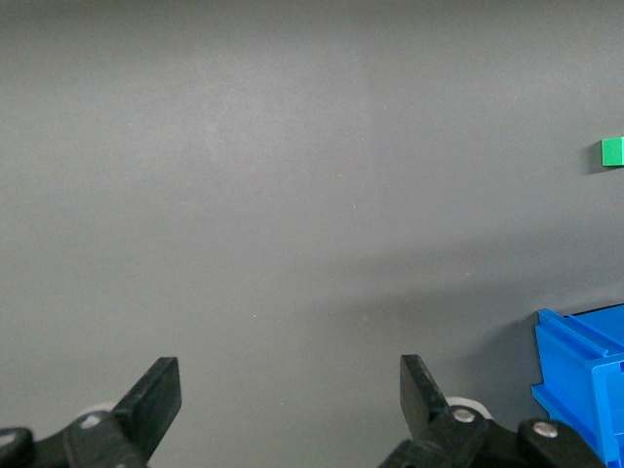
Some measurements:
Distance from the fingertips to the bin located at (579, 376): 43.0cm.
